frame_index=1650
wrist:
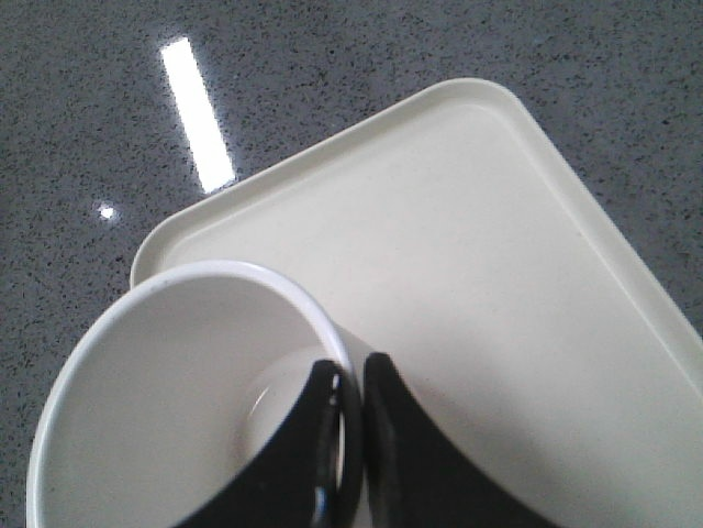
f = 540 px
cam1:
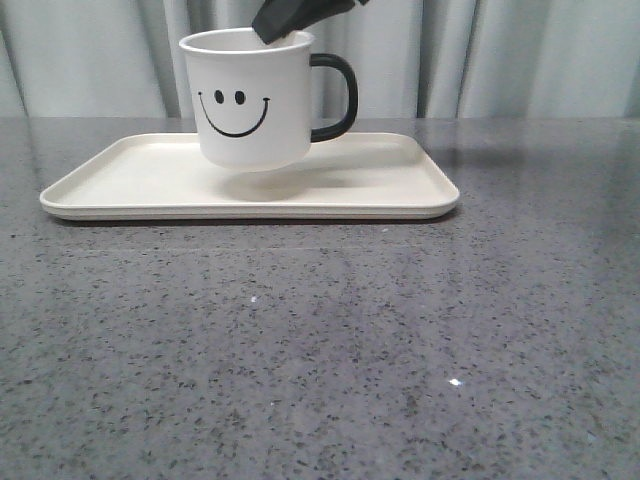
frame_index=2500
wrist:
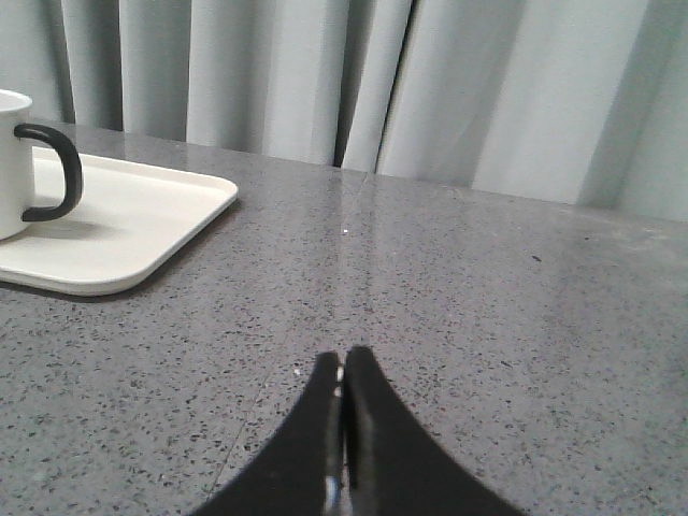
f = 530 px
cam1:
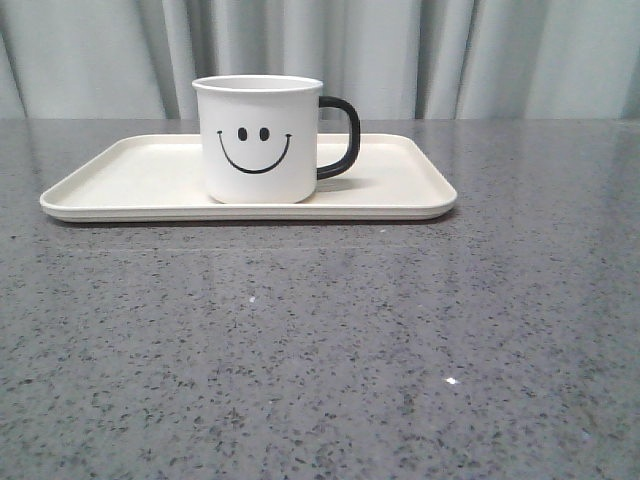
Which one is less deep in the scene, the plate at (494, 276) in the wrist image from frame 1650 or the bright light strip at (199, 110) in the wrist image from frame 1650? the plate
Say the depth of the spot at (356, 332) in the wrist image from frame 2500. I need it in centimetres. 30.4 cm
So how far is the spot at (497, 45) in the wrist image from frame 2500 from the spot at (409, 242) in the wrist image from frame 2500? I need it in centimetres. 27.9 cm
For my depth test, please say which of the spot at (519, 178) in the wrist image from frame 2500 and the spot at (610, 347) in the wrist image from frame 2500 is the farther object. the spot at (519, 178) in the wrist image from frame 2500
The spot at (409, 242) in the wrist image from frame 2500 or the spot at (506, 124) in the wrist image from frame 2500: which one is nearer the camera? the spot at (409, 242) in the wrist image from frame 2500
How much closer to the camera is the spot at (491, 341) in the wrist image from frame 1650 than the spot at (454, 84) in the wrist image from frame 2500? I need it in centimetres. 35.5 cm
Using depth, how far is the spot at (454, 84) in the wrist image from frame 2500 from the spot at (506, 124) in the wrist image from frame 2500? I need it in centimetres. 7.7 cm
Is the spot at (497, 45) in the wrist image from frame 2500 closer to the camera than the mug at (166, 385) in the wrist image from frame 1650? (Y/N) N
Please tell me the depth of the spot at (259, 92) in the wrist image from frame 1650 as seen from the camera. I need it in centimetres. 33.5 cm
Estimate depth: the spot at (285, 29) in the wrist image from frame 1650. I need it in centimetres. 35.3 cm
